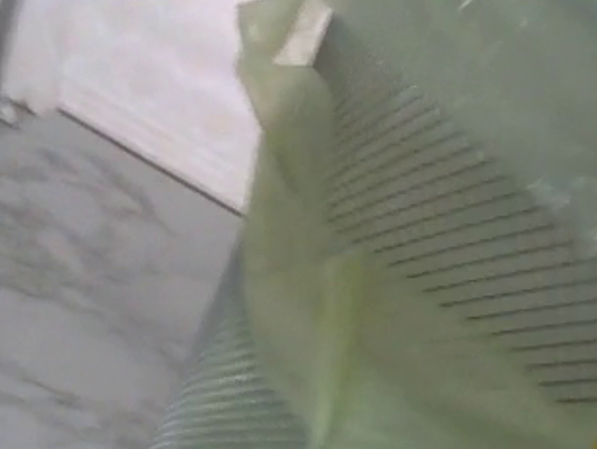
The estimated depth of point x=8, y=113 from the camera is 54.2 cm.
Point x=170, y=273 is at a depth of 46.6 cm.
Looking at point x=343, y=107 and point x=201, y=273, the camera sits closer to point x=343, y=107.
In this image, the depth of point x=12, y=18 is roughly 52.4 cm.
